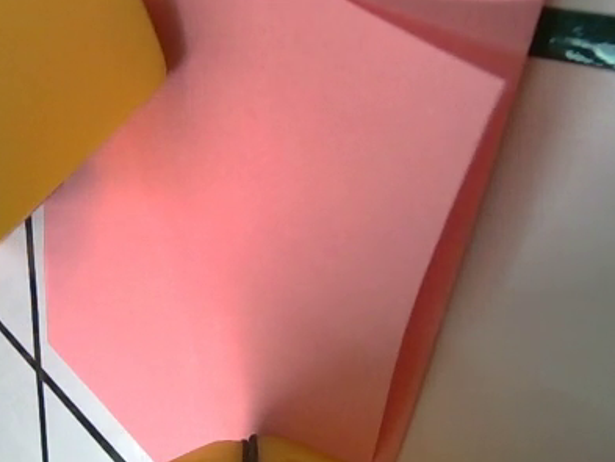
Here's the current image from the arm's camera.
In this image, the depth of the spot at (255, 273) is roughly 86 mm.
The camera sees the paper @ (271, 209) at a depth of 81 mm.
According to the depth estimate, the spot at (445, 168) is 63 mm from the camera.
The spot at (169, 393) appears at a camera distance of 110 mm.
